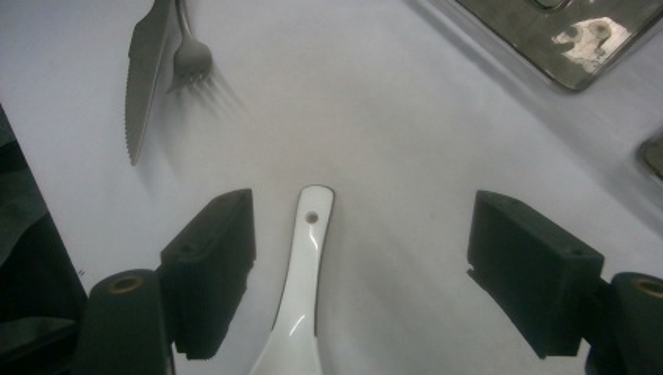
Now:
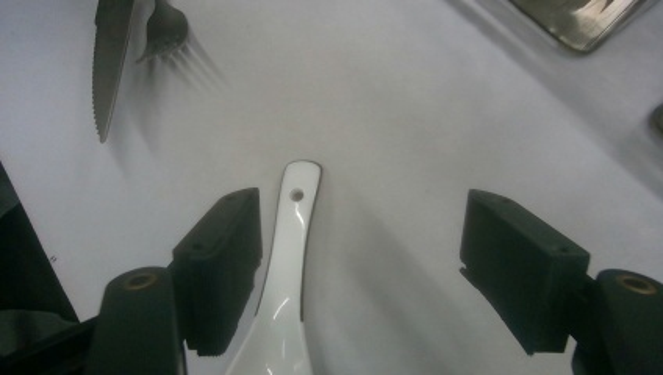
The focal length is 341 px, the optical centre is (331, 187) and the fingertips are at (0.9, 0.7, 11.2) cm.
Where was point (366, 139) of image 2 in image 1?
[376, 166]
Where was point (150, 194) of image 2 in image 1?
[174, 213]
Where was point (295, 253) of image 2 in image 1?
[310, 273]
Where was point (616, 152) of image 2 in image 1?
[607, 182]
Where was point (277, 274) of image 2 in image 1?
[293, 293]
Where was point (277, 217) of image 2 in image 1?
[293, 239]
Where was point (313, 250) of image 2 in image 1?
[326, 270]
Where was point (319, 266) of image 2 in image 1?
[332, 284]
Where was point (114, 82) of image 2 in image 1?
[145, 108]
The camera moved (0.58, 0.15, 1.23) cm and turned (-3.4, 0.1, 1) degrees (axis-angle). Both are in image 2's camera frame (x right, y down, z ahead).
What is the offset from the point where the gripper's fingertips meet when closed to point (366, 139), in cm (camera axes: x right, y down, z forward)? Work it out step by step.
Match in image 1: (376, 166)
Lens distortion: small
With the camera's turn undone = (376, 166) rotated by (3.4, -0.1, -1) degrees = (375, 145)
Disparity in x = 375 - 366 = 9 px, too small to triangulate
Depth by eye ≈ 16.3 cm
Right of the camera = (x - centre x) * depth / focal length = (366 - 331) * 16.3 / 341 = 1.7 cm
Down from the camera = (y - centre y) * depth / focal length = (139 - 187) * 16.3 / 341 = -2.3 cm
Offset = (right, down, depth) - fingertips = (1.7, -2.3, 16.3) - (0.9, 0.7, 11.2) = (0.8, -3.0, 5.1) cm
Between the fingers? no
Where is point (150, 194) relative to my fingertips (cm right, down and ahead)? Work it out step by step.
Match in image 1: (174, 213)
Lens distortion: small
With the camera's turn undone = (174, 213) rotated by (3.4, -0.1, -1) degrees = (174, 195)
Disparity in x = 174 - 150 = 24 px
Pixels from centre = 174 - 331 = -157 px
Depth = (focal length * move right - pixels from centre * move ahead) / disparity = (341 * 0.58 - (-157) * 1.23) / 24 = (197.78 - (-193.11)) / 24 = 390.89 / 24 = 16.3 cm
Right of the camera = (x - centre x) * depth / focal length = (150 - 331) * 16.3 / 341 = -8.7 cm
Down from the camera = (y - centre y) * depth / focal length = (194 - 187) * 16.3 / 341 = 0.3 cm
Offset = (right, down, depth) - fingertips = (-8.7, 0.3, 16.3) - (0.9, 0.7, 11.2) = (-9.6, -0.4, 5.1) cm
Between the fingers? no
